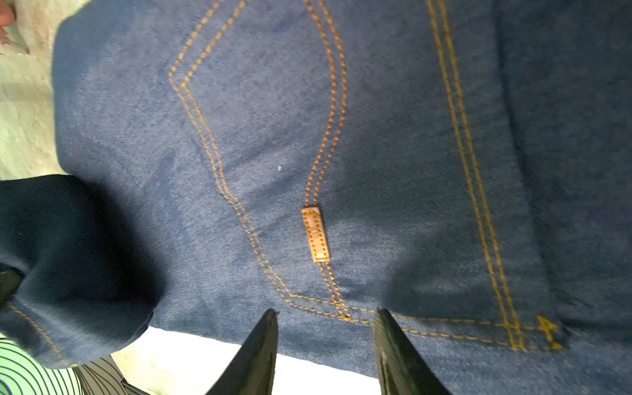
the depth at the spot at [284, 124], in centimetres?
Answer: That's 10.0 cm.
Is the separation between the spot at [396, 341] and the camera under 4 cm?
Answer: no
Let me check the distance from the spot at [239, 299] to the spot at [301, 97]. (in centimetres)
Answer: Somewhere around 13.9 cm.
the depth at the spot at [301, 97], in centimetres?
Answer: That's 9.3 cm.
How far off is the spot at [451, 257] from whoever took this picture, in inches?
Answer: It's 3.4 in away.
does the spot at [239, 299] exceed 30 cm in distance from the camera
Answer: no
